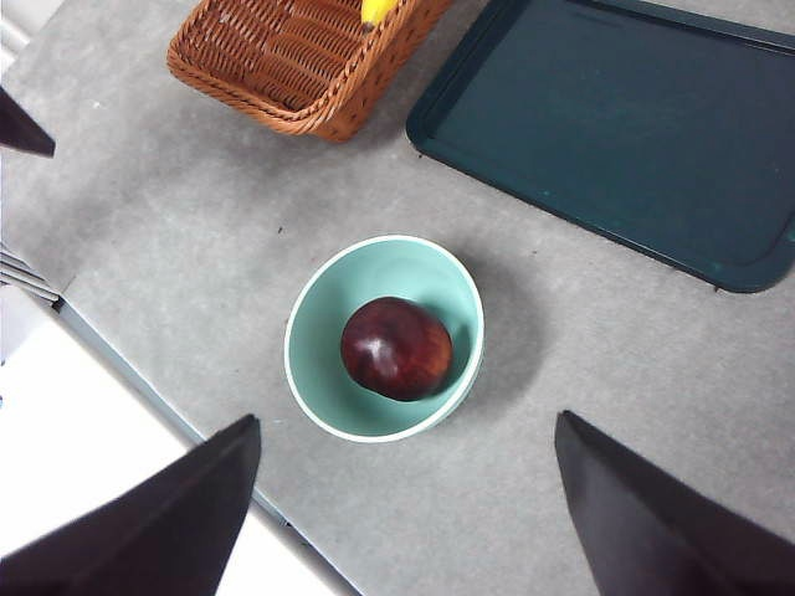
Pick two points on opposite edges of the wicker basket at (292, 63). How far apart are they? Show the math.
Actual size ≈ 18.4 cm
Edge pixels: (169, 70), (398, 70)
Apparent size = 398 - 169 = 229 px
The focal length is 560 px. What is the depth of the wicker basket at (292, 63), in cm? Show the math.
Distance from the camera = focal length × actual size / apparent size = 560 × 18.4 / 229 = 45.0 cm
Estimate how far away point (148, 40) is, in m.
0.588
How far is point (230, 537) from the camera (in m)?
0.106
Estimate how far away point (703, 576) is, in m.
0.071
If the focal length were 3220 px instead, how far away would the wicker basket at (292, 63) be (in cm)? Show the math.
Distance from the camera = focal length × actual size / apparent size = 3220 × 18.4 / 229 = 258.7 cm
